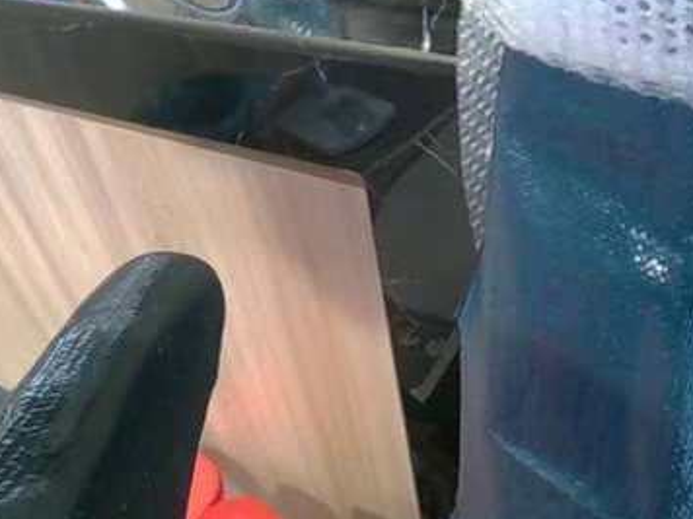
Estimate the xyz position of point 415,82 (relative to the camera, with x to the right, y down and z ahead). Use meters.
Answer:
(0.039, -0.100, 0.437)

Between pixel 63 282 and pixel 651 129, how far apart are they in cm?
72.9

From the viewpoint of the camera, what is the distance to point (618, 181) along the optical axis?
10.57 inches

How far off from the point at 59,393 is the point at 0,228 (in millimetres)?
860

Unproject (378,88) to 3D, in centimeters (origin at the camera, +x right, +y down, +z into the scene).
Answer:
(1.9, -10.1, 45.8)

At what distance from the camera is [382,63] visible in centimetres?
44.2

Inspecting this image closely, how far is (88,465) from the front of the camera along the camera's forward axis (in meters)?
0.07

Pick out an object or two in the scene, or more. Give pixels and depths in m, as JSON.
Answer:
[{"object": "wooden cabinet panel", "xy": [61, 265], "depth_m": 0.836}]

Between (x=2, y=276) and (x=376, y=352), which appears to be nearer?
(x=376, y=352)

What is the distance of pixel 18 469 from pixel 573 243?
26.1 cm

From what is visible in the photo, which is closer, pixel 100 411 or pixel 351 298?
pixel 100 411

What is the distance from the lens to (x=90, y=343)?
0.244 feet

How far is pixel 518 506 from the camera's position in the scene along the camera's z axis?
1.346 ft

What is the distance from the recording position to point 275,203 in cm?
57.3

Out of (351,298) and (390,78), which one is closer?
(390,78)

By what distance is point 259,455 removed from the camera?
32.89 inches

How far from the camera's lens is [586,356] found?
0.32m

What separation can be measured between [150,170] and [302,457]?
1.087 feet
